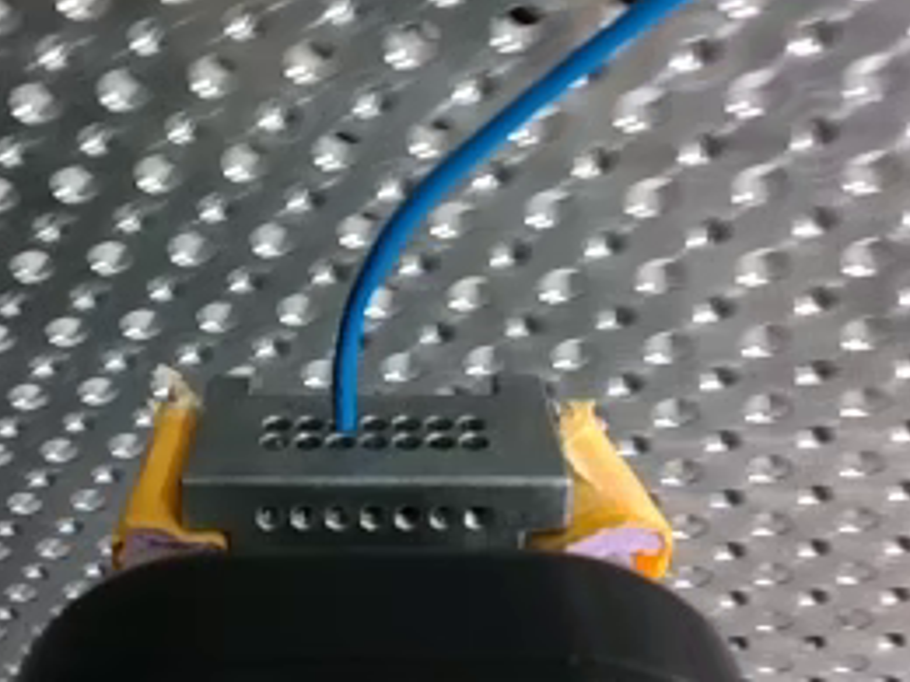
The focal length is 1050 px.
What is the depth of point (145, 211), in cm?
23.1
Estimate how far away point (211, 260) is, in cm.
23.7
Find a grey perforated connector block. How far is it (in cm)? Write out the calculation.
Location: (446, 480)
Opposite edges: (187, 463), (565, 463)
Size in pixels = 565 − 187 = 378 px
Actual size ≈ 4.0 cm
Distance from the camera = focal length × actual size ÷ size in pixels = 1050 × 4.0 ÷ 378 = 11.1 cm
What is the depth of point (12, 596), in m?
0.33
